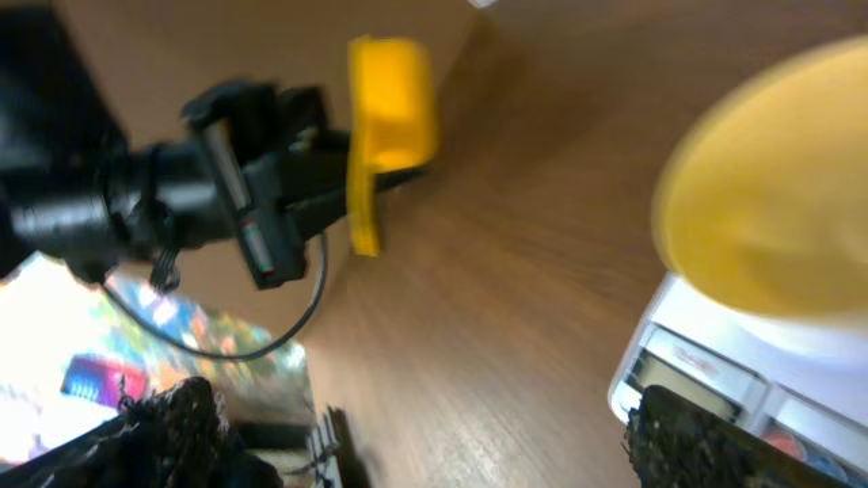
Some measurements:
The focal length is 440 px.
teleop check: sideways distance from claw to the white scale @ x=776, y=392? Reply in plain English.
=> For the white scale @ x=776, y=392: 157 millimetres to the right.
If we only count the gripper's forward direction, how far is the white scale @ x=776, y=392 from the fingertips? Reply in plain English.
=> 81 millimetres from the fingertips.
